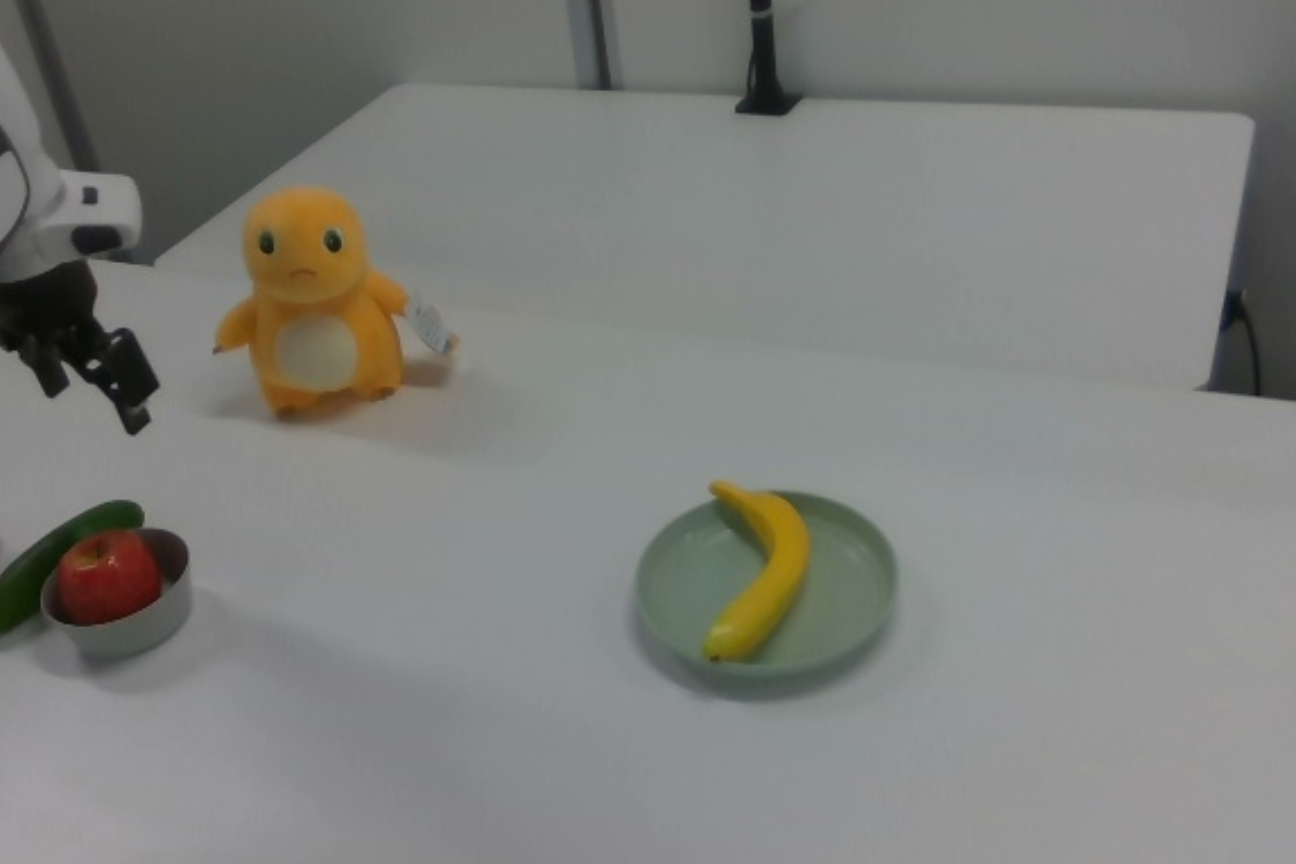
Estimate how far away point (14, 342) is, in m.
1.11
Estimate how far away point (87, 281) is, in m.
1.03
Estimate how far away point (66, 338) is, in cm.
104.1
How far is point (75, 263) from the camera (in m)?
1.01
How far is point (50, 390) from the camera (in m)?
1.13
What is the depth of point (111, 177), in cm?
101.3
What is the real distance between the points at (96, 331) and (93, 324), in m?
0.005
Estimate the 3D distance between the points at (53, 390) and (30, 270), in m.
0.19
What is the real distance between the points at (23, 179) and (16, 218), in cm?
2.8
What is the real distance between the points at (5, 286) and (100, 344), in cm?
8.0
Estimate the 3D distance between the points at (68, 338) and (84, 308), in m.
0.03
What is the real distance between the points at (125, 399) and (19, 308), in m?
0.10
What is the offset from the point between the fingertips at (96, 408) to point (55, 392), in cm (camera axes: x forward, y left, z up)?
1.4, 3.9, 1.3
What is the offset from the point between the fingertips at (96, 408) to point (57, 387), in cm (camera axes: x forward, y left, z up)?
1.4, 3.7, 1.7
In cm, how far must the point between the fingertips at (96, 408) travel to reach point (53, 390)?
4.3
